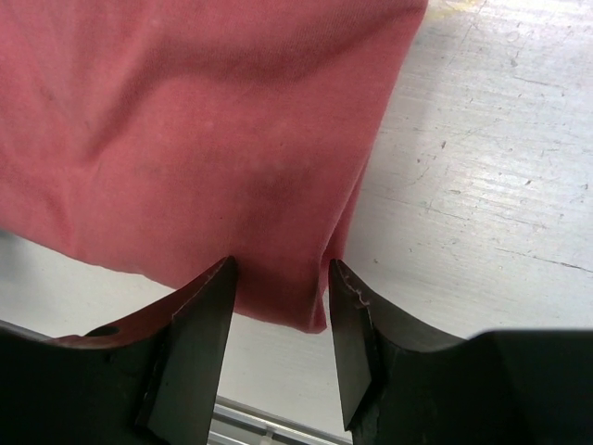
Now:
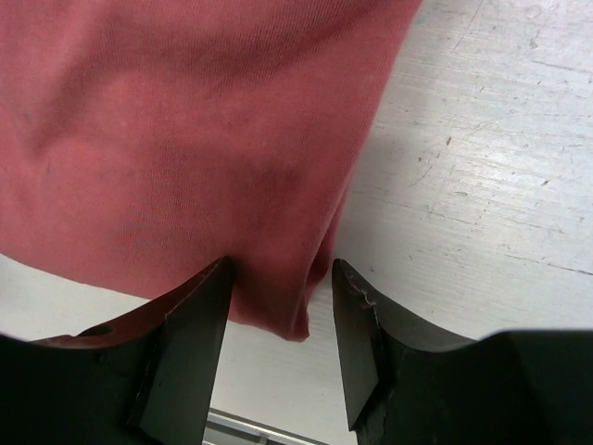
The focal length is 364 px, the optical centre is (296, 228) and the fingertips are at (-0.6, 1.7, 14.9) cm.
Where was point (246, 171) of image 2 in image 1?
[266, 171]
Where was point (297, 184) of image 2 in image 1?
[312, 182]
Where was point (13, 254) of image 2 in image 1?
[57, 245]
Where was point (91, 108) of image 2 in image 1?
[140, 111]
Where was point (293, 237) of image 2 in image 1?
[306, 229]
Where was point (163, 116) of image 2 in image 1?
[194, 120]
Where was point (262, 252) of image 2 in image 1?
[276, 247]
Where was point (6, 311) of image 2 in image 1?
[35, 300]
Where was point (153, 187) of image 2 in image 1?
[176, 183]
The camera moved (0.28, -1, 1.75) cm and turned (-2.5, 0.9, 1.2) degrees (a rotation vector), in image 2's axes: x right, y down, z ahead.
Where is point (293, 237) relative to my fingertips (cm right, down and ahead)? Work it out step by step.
Match in image 1: (306, 229)
Lens distortion: small
With the camera's turn undone = (306, 229) rotated by (2.5, -0.9, -1.2) degrees = (300, 213)
Parallax in y = 213 - 237 = -24 px
Pixels from centre = 213 - 228 = -15 px
Depth = (focal length × move down - pixels from centre × move ahead) / parallax = (364 × (-1) - (-15) × 1.75) / (-24) = (-364 - (-26.25)) / (-24) = -337.75 / (-24) = 14.1 cm
Right of the camera = (x - centre x) × depth / focal length = (293 - 296) × 14.1 / 364 = -0.1 cm
Down from the camera = (y - centre y) × depth / focal length = (237 - 228) × 14.1 / 364 = 0.3 cm
From the fingertips = (right, down, depth) - fingertips = (-0.1, 0.3, 14.1) - (-0.6, 1.7, 14.9) = (0.5, -1.4, -0.8) cm
Between the fingers? maybe
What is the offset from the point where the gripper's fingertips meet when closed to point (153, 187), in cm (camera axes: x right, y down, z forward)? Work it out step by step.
Match in image 1: (176, 183)
Lens distortion: small
With the camera's turn undone = (176, 183) rotated by (2.5, -0.9, -1.2) degrees = (168, 169)
Parallax in y = 169 - 187 = -18 px
Pixels from centre = 169 - 228 = -59 px
Depth = (focal length × move down - pixels from centre × move ahead) / parallax = (364 × (-1) - (-59) × 1.75) / (-18) = (-364 - (-103.25)) / (-18) = -260.75 / (-18) = 14.5 cm
Right of the camera = (x - centre x) × depth / focal length = (153 - 296) × 14.5 / 364 = -5.7 cm
Down from the camera = (y - centre y) × depth / focal length = (187 - 228) × 14.5 / 364 = -1.6 cm
From the fingertips = (right, down, depth) - fingertips = (-5.7, -1.6, 14.5) - (-0.6, 1.7, 14.9) = (-5.1, -3.3, -0.4) cm
Between the fingers? no
